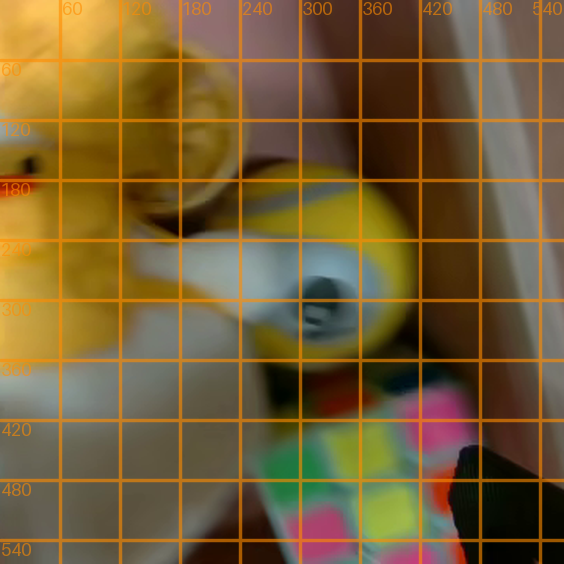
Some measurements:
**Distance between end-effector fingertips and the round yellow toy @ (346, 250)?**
Straight-line range from the fingertips to the round yellow toy @ (346, 250): 6.2 centimetres.

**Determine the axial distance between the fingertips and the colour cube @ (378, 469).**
The forward offset of the colour cube @ (378, 469) from the gripper's fingertips along the gripper's pointing direction is 2.4 centimetres.

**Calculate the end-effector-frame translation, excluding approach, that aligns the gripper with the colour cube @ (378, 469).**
For the TCP to aim directly at the colour cube @ (378, 469), the required in-plane correction is 4.4 centimetres right and 2.6 centimetres down.

